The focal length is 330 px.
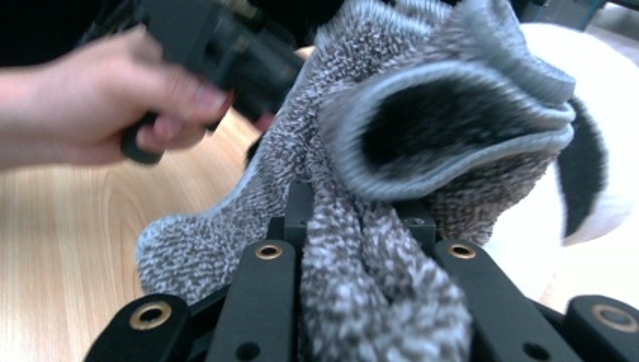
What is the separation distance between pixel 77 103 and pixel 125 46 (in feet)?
0.124

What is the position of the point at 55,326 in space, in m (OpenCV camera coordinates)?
(-0.169, 0.094, 0.209)

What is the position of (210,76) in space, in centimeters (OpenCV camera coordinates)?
(-4.9, -4.7, 14.7)

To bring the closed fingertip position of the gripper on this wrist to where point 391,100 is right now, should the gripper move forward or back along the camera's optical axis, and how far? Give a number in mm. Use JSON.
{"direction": "back", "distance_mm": 36}

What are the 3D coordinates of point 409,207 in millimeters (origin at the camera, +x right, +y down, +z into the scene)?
(24, 7, 86)

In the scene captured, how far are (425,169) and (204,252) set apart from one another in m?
0.083

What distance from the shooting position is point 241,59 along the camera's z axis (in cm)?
14.7

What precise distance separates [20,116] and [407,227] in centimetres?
20.0

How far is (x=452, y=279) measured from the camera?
0.064 metres

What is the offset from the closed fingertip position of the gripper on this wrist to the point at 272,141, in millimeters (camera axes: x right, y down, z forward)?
(-25, -21, 5)

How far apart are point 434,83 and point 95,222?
0.287 metres

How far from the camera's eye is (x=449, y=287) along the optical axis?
0.199 ft

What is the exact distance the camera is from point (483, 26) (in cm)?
7.1

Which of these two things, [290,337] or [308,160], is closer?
[290,337]

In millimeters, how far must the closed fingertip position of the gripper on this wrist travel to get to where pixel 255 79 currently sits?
77

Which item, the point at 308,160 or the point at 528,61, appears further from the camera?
the point at 308,160

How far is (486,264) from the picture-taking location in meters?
0.069

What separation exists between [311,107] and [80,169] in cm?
29.6

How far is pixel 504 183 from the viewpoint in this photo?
8.7 cm

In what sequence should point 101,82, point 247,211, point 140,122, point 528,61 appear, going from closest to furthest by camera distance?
point 528,61 < point 247,211 < point 101,82 < point 140,122

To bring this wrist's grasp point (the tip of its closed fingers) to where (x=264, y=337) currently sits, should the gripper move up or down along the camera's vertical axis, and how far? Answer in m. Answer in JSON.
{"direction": "down", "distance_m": 0.018}

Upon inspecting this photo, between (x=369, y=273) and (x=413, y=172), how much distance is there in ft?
0.097

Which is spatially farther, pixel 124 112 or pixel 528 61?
pixel 124 112

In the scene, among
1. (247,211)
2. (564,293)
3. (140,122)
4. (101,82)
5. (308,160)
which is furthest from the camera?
(564,293)

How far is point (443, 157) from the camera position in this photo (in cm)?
8.3

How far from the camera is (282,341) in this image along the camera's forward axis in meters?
0.051

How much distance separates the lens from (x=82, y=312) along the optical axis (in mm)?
216
